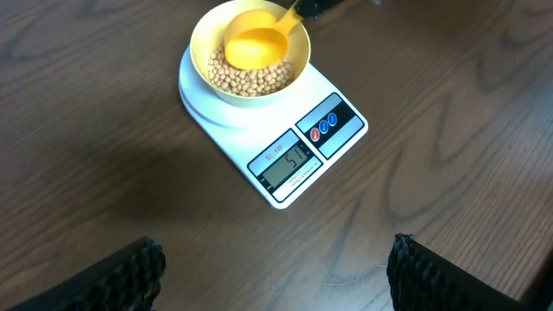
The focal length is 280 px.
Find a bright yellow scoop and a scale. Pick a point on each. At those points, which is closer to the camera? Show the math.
Bright yellow scoop: pixel (256, 34), depth ≈ 27.4 cm
Scale: pixel (285, 139), depth ≈ 31.8 cm
Comparison: 27.4 < 31.8
Answer: bright yellow scoop
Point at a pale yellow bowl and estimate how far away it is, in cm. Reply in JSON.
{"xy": [208, 34], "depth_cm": 30.1}
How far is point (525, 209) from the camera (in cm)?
33.5
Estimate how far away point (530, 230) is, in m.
0.327
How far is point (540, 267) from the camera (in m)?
0.314
